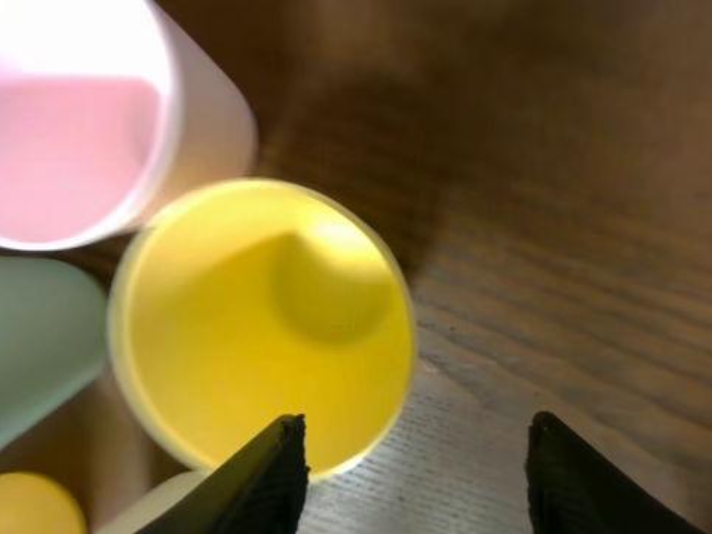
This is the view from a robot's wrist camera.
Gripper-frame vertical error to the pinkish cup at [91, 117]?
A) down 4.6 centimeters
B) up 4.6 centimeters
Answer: B
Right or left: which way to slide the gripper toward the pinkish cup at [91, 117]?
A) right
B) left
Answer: B
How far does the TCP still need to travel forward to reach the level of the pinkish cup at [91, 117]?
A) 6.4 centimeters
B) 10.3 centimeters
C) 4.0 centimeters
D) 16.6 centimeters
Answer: B
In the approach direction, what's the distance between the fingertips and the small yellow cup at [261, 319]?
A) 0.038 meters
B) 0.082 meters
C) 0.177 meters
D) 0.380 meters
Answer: B
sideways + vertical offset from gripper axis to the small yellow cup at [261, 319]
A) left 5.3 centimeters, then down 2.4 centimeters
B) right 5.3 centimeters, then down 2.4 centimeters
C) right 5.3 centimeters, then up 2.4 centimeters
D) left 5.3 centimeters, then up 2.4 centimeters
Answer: A
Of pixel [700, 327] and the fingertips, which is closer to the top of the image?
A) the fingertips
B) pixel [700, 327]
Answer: B
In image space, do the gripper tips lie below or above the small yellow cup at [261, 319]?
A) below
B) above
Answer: A
